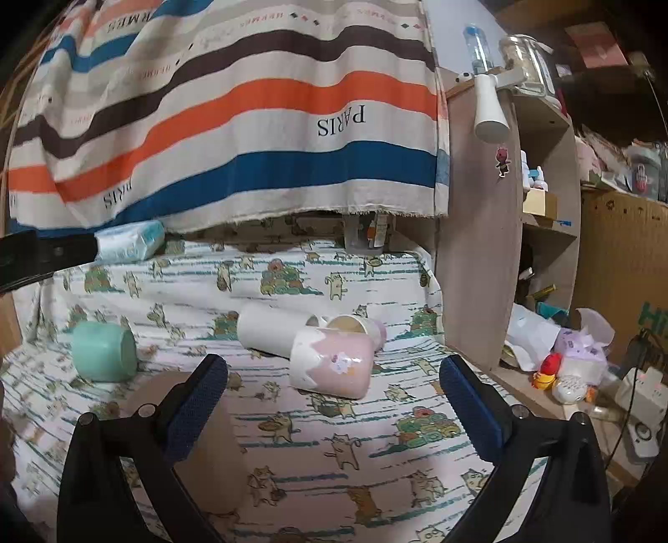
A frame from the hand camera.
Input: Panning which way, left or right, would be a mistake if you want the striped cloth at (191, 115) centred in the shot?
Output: right
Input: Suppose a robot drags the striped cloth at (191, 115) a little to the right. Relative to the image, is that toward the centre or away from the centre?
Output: toward the centre
